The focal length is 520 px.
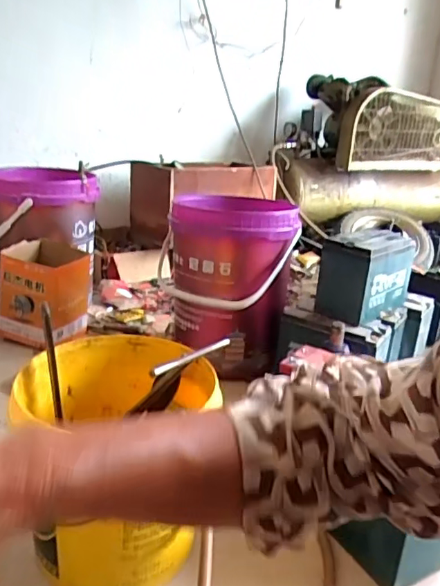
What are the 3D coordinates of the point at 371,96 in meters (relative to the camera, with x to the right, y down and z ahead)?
(0.566, -0.734, 1.930)

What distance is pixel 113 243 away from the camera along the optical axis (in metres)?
1.961

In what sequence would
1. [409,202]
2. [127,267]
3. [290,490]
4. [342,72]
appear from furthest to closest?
[342,72] > [409,202] > [127,267] > [290,490]

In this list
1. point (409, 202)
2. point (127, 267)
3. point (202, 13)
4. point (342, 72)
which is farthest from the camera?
point (342, 72)

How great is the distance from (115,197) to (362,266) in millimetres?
1207

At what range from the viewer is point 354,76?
2623mm

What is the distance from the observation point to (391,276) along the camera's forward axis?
3.816 ft

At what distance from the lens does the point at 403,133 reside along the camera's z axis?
203.4 cm

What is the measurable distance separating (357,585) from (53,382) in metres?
0.498

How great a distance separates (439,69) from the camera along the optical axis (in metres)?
2.313

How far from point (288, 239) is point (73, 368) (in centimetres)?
54.9

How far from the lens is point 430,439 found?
10.11 inches

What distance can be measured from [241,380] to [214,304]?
7.49 inches

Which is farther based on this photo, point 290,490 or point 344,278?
point 344,278

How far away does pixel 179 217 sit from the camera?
1143 mm

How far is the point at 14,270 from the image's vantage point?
1.217 m

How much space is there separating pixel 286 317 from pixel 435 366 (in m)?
0.932

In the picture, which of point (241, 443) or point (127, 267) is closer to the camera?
point (241, 443)

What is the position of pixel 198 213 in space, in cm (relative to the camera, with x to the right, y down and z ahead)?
(-4.6, -17.0, 111.2)

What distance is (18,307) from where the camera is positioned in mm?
1274

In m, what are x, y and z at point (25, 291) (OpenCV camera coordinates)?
(-0.458, -0.004, 1.242)

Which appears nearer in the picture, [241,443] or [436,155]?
[241,443]

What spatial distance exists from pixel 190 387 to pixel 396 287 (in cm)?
64.0
